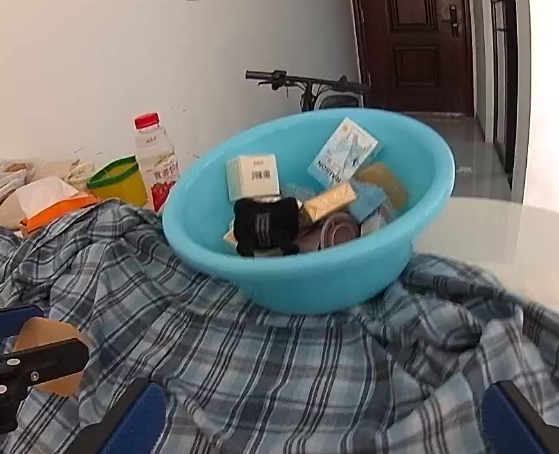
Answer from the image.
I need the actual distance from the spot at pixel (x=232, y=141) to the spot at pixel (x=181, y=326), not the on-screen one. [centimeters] The distance is about 24.7 centimeters.
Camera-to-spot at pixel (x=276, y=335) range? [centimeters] 38.3 centimeters.
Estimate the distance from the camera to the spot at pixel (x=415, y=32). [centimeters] Roughly 361.2 centimeters.
